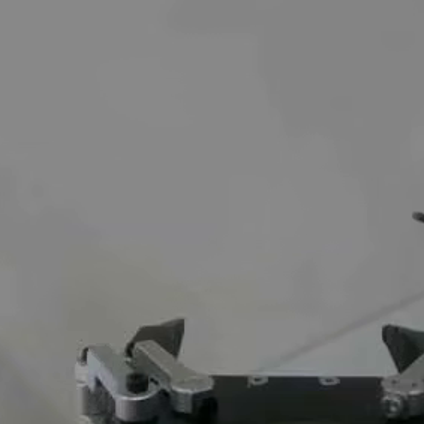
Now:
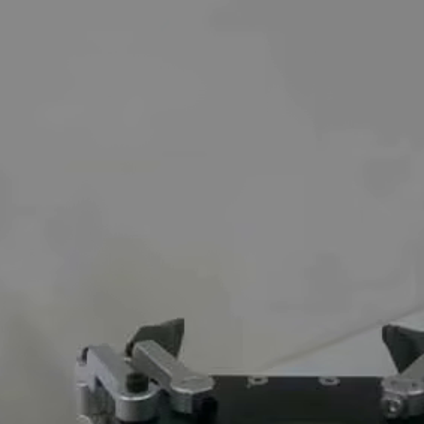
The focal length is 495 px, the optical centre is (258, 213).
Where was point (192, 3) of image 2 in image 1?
[152, 3]
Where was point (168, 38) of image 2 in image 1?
[128, 40]
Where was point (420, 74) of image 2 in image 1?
[391, 65]
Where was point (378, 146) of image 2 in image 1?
[353, 141]
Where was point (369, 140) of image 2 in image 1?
[343, 136]
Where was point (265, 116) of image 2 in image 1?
[235, 116]
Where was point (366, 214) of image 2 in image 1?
[344, 213]
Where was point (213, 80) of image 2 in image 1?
[178, 81]
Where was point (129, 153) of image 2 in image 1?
[95, 163]
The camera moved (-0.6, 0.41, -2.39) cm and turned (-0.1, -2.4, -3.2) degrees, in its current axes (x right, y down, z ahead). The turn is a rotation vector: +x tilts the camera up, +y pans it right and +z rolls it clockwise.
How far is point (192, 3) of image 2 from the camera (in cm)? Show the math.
Match in image 1: (152, 3)
Lens distortion: small
With the camera's turn undone = (152, 3) rotated by (0.1, 2.4, 3.2) degrees = (185, -1)
Disparity in x = 185 - 192 = -7 px, too small to triangulate
Estimated depth ≈ 62.1 cm
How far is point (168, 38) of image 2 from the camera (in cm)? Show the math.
Match in image 1: (128, 40)
Lens distortion: small
With the camera's turn undone = (128, 40) rotated by (0.1, 2.4, 3.2) degrees = (160, 34)
Disparity in x = 160 - 168 = -8 px, too small to triangulate
Estimated depth ≈ 63.1 cm
